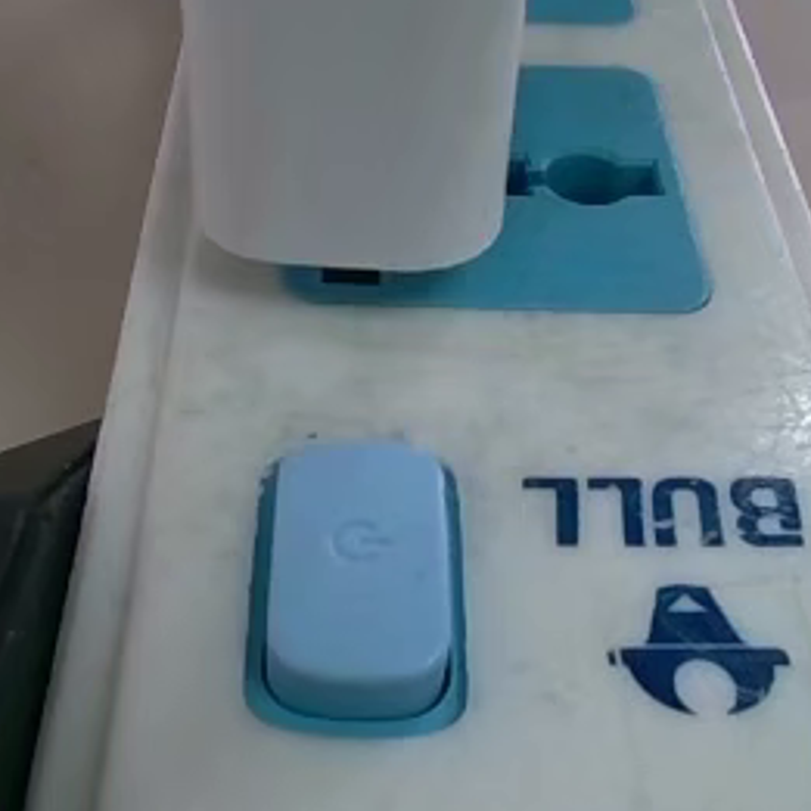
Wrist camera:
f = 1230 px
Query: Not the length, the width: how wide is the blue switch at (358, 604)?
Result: Approx. 0.012m
